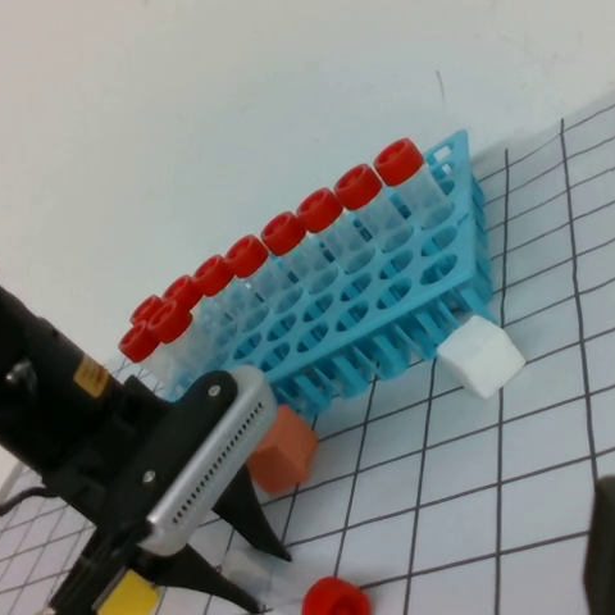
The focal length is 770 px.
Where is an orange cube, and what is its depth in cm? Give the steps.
Position in the image: (282, 449)
Edge pixels: (264, 491), (305, 422)
Apparent span = √((305 - 264)² + (491 - 422)²) = 80 px
Actual span ≈ 4.8 cm
Distance = focal length × actual span / apparent span = 770 × 4.8 / 80 = 46.2 cm
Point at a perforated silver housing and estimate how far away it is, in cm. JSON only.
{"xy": [205, 468], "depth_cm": 31.4}
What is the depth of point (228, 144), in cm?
63.1
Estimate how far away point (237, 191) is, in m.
0.660
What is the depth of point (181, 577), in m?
0.354
